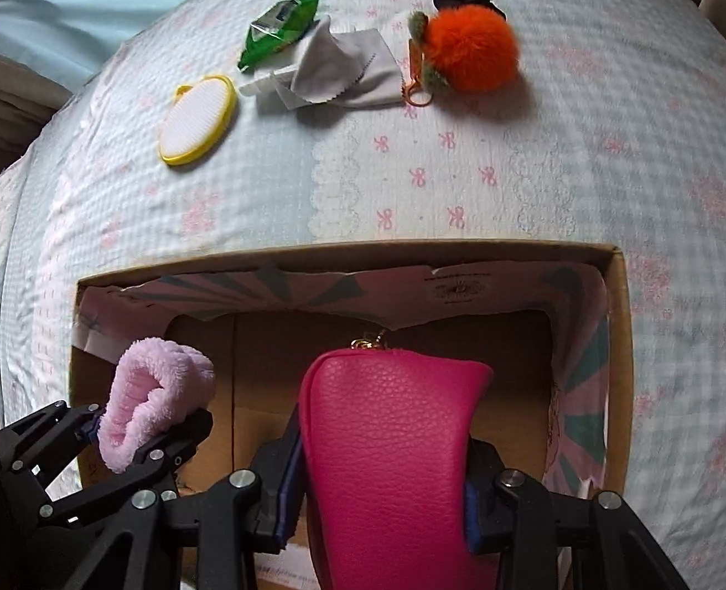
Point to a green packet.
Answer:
[278, 25]

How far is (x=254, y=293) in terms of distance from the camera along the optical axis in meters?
0.178

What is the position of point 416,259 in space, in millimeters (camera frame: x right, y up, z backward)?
(19, 13, -118)

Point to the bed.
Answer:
[649,171]

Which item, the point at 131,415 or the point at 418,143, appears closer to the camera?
the point at 131,415

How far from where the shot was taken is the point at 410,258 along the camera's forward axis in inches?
4.69

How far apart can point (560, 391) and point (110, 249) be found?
44.8cm

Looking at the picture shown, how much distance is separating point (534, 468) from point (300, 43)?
0.411m

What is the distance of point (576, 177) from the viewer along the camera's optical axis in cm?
18.5

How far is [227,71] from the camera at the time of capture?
30.5 centimetres

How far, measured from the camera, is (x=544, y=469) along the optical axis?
0.496 ft

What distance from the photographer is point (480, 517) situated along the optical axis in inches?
2.52

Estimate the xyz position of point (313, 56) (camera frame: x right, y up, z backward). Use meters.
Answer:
(-0.040, 0.191, -0.220)

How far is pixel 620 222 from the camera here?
0.172 m

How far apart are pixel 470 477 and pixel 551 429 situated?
0.106m

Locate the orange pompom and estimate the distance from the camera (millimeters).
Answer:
[470, 50], 173 millimeters

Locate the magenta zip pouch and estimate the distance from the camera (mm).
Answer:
(389,465), 81 mm

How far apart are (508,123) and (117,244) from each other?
40.3 centimetres

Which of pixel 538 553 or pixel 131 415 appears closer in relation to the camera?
pixel 538 553

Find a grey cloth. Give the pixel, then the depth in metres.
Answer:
(346, 75), 0.230 metres

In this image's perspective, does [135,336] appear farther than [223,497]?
Yes

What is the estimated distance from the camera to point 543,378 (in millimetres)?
169
